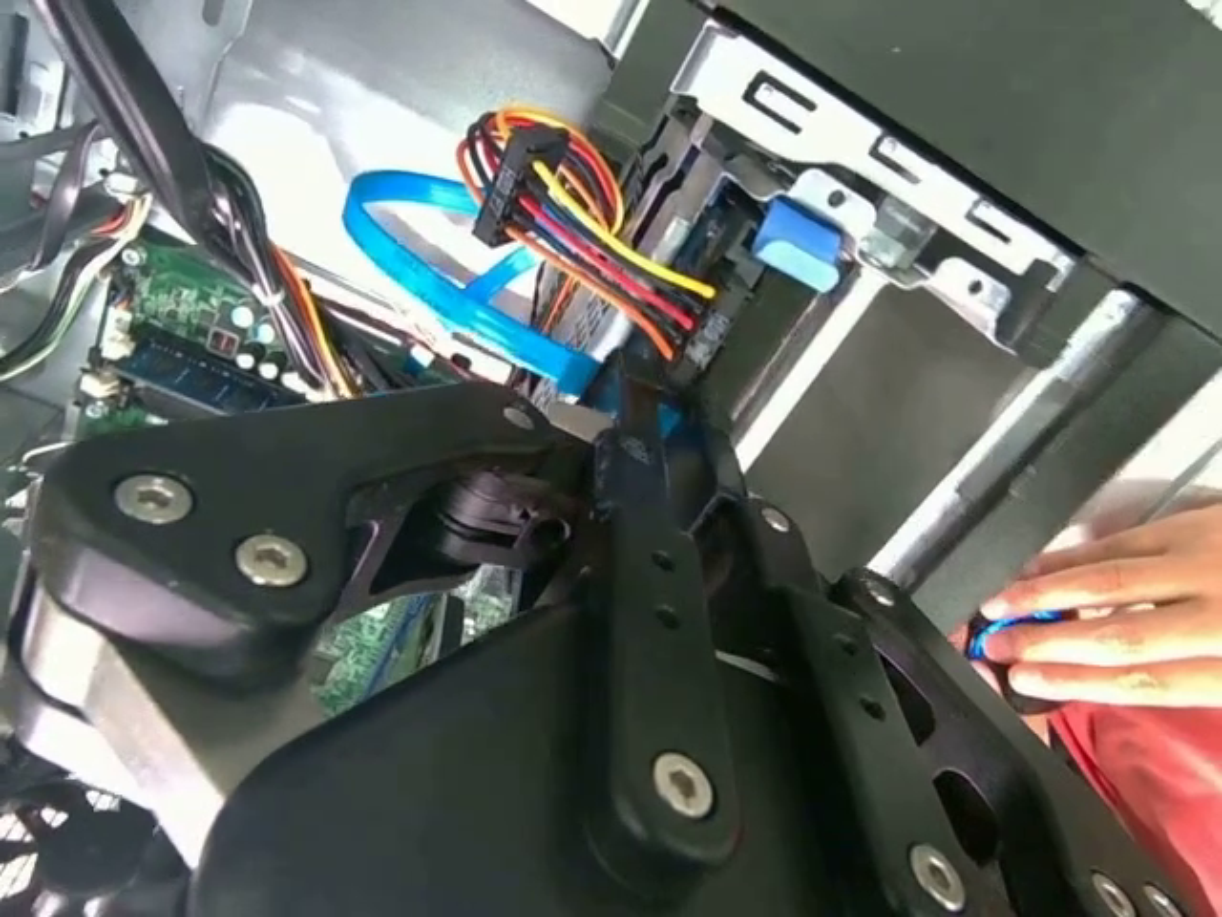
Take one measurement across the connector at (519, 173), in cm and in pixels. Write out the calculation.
Real span: about 2.5 cm
Opposite edges: (478, 236), (550, 128)
Apparent span = sqrt((550 - 478)^2 + (236 - 128)^2) = 130 px
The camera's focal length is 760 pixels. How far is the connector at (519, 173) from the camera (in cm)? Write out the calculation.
Distance from the camera = focal length * real span / apparent span = 760 * 2.5 / 130 = 14.6 cm
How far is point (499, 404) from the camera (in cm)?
11.2
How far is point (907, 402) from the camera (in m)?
0.212
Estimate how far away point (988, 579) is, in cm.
17.0
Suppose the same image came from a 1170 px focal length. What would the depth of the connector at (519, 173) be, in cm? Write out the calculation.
Distance from the camera = focal length * real span / apparent span = 1170 * 2.5 / 130 = 22.5 cm
